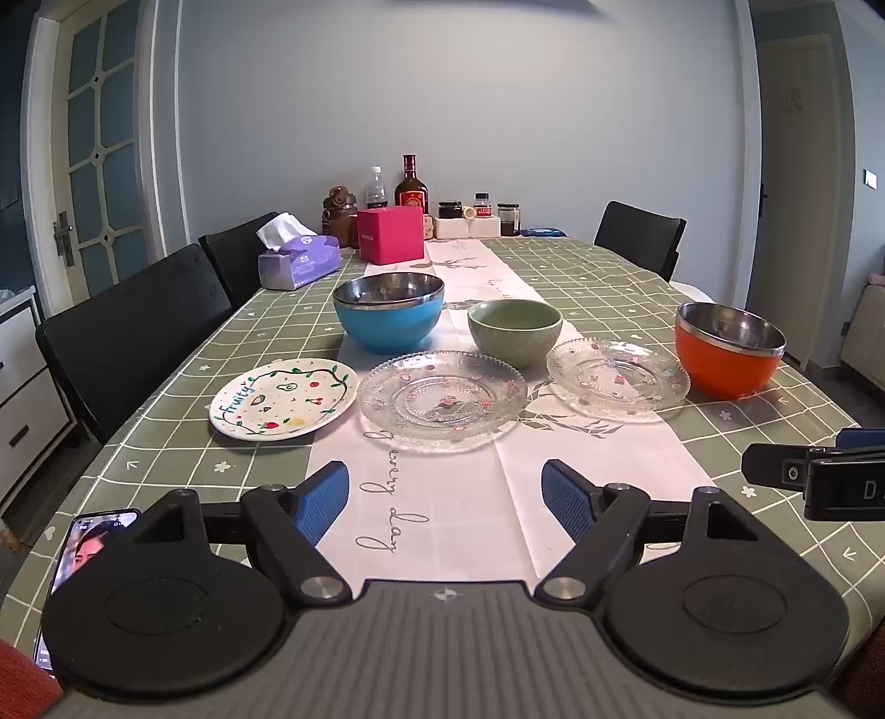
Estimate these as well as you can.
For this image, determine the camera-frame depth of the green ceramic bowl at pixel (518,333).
38.5 cm
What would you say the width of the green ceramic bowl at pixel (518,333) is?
8.7 cm
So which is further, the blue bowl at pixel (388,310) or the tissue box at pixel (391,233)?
the tissue box
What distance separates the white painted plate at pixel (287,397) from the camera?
37.6 cm
